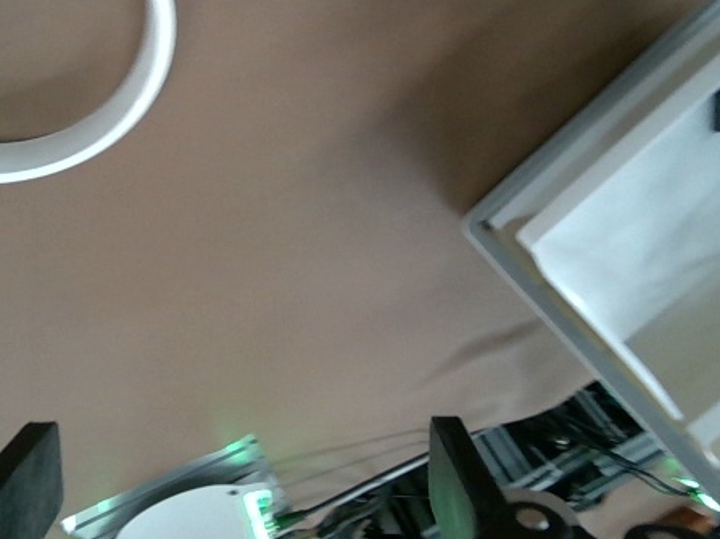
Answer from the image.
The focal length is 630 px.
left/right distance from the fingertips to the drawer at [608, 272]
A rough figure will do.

right: 0.23 meters

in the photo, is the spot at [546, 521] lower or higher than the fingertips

lower

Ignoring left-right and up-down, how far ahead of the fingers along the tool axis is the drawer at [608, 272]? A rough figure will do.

0.26 meters

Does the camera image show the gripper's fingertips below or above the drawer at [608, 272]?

below

